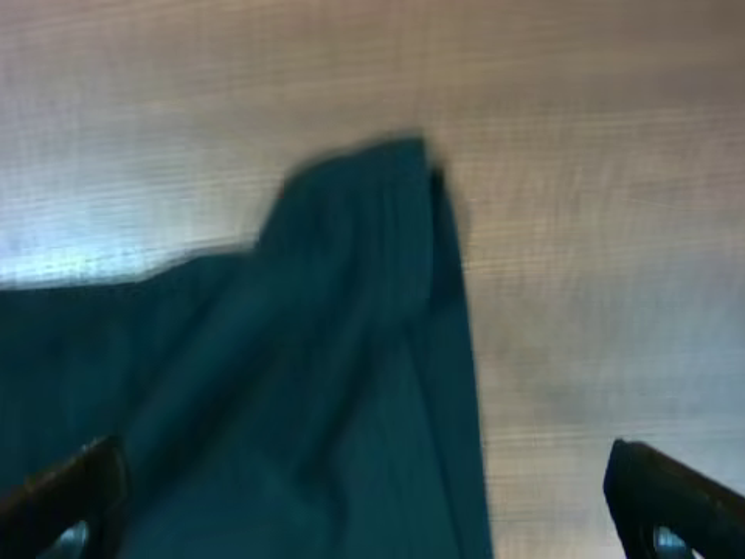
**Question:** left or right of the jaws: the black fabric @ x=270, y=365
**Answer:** left

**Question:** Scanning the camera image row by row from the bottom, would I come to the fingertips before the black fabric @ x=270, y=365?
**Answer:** yes

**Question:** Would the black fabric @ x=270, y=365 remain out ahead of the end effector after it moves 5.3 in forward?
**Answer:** no

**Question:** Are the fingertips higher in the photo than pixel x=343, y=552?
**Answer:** yes

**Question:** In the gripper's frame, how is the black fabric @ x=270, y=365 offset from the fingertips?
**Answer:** 1.8 in to the left, 1.9 in down and 4.0 in forward

